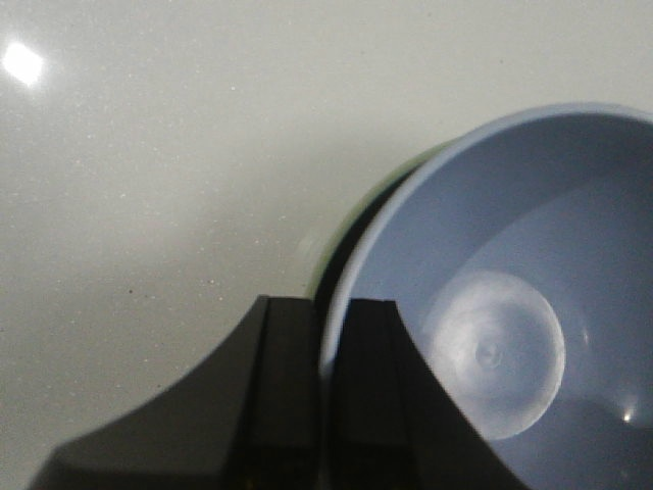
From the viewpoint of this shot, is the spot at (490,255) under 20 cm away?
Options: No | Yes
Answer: Yes
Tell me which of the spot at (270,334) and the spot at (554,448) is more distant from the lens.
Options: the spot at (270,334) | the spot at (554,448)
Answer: the spot at (554,448)
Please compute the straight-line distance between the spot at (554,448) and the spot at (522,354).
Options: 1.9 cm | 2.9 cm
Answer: 2.9 cm
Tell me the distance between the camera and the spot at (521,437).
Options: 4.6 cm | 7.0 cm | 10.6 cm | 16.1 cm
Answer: 16.1 cm
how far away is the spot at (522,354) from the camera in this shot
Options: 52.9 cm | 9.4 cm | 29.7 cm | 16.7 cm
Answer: 16.7 cm
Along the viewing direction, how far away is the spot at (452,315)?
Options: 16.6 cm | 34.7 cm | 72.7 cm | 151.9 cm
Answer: 16.6 cm
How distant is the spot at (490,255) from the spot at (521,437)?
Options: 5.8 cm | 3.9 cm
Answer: 5.8 cm
